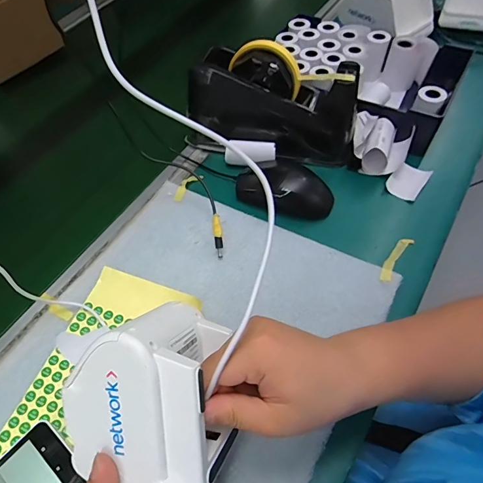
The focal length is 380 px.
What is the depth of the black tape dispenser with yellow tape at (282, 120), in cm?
46.1
